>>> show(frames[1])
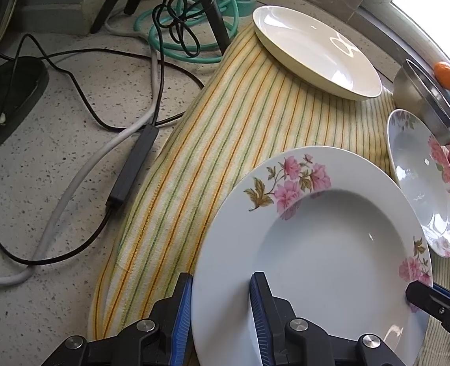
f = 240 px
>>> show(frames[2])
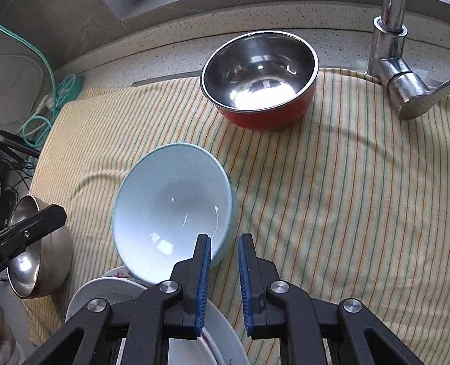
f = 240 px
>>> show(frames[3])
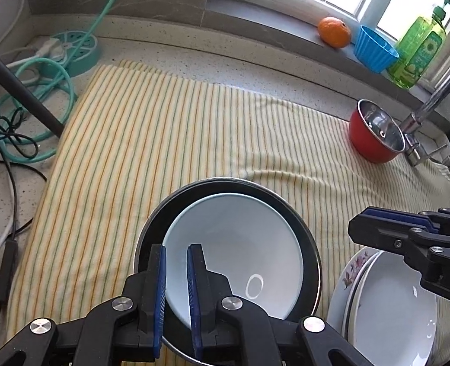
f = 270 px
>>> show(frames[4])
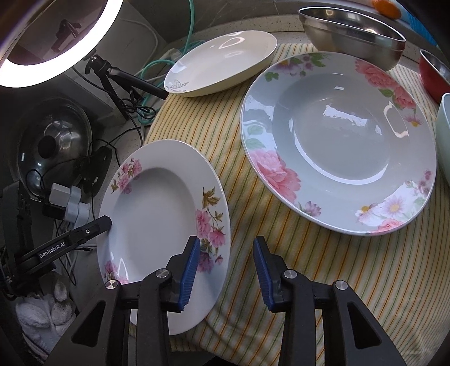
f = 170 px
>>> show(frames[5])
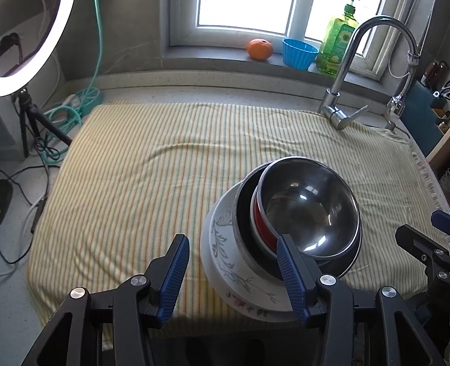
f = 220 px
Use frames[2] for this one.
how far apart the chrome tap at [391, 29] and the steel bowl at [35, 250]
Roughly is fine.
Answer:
roughly 51 centimeters
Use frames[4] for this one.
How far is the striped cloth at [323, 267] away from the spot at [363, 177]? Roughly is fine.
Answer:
roughly 8 centimeters
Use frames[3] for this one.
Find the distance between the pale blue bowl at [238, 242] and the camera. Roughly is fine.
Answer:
roughly 20 centimeters
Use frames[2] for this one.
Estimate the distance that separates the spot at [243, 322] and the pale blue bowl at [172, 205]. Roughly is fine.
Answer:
roughly 12 centimeters
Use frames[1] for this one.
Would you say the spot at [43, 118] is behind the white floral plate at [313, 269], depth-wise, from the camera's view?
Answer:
yes
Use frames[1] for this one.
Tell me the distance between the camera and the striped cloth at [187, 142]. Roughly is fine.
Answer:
roughly 17 centimeters
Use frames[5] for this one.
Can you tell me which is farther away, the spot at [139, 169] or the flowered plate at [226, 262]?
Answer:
the spot at [139, 169]
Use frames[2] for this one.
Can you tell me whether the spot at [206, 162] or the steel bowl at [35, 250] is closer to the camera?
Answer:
the spot at [206, 162]
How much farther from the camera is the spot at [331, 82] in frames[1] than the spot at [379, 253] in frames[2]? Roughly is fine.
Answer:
4 centimeters
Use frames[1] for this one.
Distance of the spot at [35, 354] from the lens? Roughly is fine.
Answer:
roughly 10 centimeters
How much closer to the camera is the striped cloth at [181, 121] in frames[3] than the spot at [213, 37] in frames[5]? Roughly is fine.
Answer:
24 centimeters
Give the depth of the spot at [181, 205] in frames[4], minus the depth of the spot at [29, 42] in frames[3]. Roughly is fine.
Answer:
-21 centimeters
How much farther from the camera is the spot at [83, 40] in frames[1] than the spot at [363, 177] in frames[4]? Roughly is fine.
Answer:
13 centimeters
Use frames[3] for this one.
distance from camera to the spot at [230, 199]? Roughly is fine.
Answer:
roughly 20 centimeters
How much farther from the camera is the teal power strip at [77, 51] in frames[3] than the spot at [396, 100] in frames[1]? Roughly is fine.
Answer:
6 centimeters
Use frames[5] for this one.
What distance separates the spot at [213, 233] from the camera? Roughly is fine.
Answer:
roughly 24 centimeters
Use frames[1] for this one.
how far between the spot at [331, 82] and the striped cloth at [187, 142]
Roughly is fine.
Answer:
roughly 15 centimeters
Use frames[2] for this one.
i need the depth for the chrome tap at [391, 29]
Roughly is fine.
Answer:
roughly 14 centimeters
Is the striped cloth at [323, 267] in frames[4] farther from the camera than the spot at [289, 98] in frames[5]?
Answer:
no
